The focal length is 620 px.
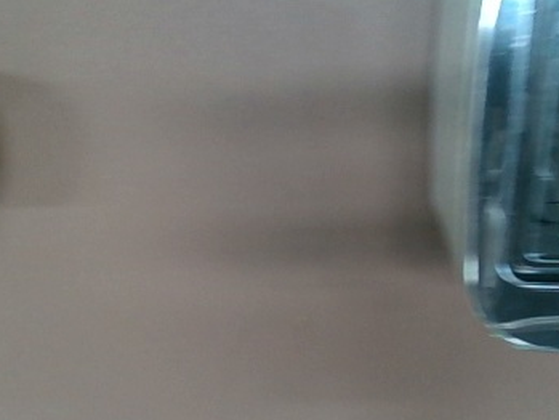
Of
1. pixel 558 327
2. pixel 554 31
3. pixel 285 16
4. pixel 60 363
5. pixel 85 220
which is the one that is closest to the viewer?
pixel 554 31

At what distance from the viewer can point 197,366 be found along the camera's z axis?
563mm

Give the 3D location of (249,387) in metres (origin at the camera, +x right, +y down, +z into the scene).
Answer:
(-0.028, 0.164, 0.563)

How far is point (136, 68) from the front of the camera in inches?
18.98

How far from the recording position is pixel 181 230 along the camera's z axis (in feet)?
1.708

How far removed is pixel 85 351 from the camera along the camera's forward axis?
57.3cm

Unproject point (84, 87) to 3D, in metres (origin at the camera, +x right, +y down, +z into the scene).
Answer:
(-0.153, -0.095, 0.492)

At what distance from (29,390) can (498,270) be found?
1.582 feet

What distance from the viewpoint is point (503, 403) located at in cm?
53.5

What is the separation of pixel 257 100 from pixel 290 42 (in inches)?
1.93

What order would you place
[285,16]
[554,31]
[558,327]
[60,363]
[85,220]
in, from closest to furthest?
1. [554,31]
2. [558,327]
3. [285,16]
4. [85,220]
5. [60,363]

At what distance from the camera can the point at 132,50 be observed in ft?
1.569

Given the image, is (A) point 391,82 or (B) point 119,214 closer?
(A) point 391,82

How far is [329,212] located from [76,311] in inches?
9.88

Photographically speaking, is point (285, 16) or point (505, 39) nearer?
point (505, 39)

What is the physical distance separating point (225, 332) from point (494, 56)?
0.352 metres

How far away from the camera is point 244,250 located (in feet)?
1.704

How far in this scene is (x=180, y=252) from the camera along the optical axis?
52.7 cm

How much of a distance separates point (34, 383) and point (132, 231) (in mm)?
201

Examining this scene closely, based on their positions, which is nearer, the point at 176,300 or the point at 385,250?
the point at 385,250

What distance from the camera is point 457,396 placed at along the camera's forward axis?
21.21 inches

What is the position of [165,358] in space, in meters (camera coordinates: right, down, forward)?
(-0.105, 0.137, 0.564)

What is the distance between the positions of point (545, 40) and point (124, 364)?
452 mm
